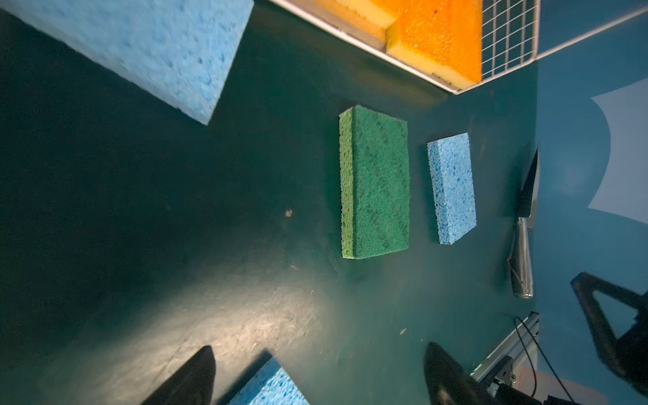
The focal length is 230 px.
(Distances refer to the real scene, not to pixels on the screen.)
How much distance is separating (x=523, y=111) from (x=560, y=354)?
0.529 metres

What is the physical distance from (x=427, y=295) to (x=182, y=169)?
0.926 feet

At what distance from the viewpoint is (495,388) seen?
385 mm

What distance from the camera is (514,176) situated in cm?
43.1

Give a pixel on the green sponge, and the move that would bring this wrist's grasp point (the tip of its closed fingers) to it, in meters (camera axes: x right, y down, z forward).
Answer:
(380, 182), offset (0.051, -0.077, 0.099)

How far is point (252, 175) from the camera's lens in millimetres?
152

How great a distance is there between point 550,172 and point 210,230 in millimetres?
697

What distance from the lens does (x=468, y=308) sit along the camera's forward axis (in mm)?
343

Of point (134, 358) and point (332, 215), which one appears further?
point (332, 215)

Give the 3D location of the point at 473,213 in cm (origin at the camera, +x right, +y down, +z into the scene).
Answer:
(20.7, -0.3, 30.7)

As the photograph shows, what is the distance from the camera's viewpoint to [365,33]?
0.598 feet

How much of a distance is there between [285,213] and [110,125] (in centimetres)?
10.3

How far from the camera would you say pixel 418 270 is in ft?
0.869

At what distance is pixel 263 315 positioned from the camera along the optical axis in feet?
0.527

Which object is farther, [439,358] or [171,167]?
[171,167]

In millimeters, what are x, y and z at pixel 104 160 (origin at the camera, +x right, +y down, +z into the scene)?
(-105, -25, 110)

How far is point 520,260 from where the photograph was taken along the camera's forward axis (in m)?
0.413
